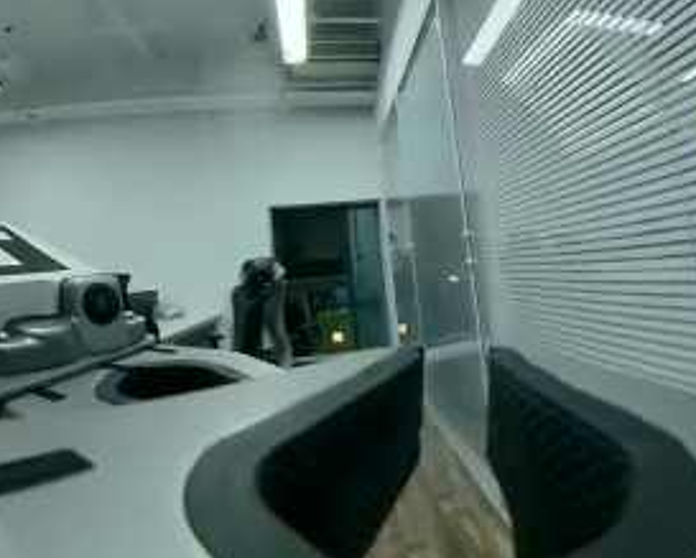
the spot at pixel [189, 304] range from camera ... 4.46 meters
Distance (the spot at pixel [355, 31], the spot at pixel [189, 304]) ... 3.52 meters
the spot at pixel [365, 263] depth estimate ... 4.77 meters
